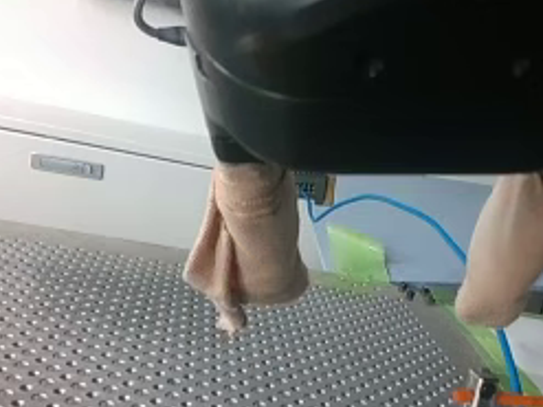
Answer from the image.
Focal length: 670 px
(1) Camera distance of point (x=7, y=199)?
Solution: 1.20 meters.
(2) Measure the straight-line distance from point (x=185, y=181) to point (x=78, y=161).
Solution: 0.18 meters.
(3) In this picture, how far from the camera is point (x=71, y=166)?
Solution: 1.21 meters.
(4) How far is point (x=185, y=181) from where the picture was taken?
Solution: 1.23 meters.
